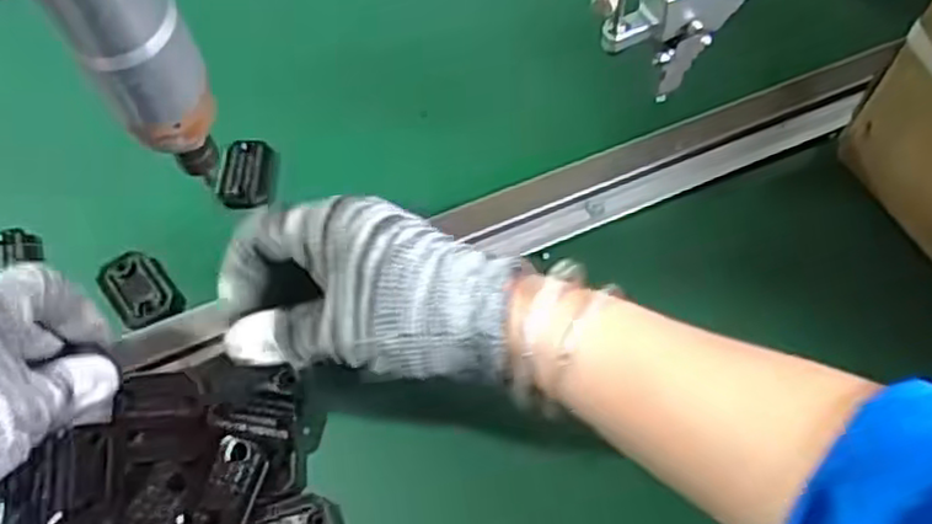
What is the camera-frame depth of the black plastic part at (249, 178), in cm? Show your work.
Opposite edges: (245, 139), (245, 209)
Actual size parallel to the image plane ≈ 3.8 cm
Apparent size = 209 − 139 = 70 px
Focal length ≈ 850 px
Distance = focal length × actual size / apparent size = 850 × 3.8 / 70 = 46.1 cm
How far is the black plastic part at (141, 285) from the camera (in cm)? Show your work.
Opposite edges: (117, 256), (161, 320)
Actual size parallel to the image plane ≈ 3.9 cm
Apparent size = √((161 − 117)² + (320 − 256)²) = 78 px
Distance = focal length × actual size / apparent size = 850 × 3.9 / 78 = 42.5 cm
